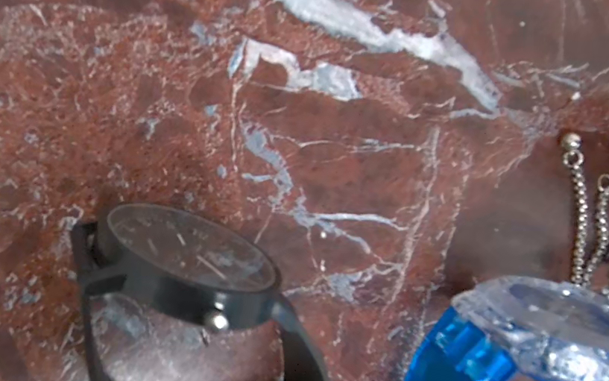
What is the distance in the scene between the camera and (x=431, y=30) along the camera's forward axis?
15.4 cm

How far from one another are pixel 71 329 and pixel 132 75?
0.061 metres

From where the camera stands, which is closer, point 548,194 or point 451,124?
point 451,124

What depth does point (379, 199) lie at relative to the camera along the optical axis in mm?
153

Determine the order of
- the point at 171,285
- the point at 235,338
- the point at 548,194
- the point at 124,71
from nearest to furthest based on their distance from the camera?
the point at 171,285
the point at 124,71
the point at 235,338
the point at 548,194

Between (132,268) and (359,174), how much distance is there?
0.255 ft

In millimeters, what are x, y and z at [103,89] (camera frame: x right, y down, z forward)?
(-47, -22, 110)

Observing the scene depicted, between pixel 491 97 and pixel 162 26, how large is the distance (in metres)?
0.098

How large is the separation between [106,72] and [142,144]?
18 millimetres

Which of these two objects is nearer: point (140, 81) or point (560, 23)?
point (140, 81)

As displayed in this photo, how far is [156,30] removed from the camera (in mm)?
115

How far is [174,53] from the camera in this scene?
0.387ft

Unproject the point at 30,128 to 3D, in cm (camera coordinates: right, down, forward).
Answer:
(-6.2, -1.3, 10.3)

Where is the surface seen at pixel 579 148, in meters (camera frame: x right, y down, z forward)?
(0.077, -0.012, 0.186)

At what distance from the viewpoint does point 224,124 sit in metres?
0.127

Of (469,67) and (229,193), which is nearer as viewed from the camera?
(229,193)

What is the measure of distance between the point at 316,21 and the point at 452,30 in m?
0.041

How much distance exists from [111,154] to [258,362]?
6.7 cm

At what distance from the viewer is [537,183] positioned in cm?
18.0

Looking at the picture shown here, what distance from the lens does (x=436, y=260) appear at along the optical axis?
0.166 m

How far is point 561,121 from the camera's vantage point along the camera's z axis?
18.1cm

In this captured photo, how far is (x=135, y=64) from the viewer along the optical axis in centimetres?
11.3

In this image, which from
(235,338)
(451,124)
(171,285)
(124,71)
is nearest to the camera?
(171,285)
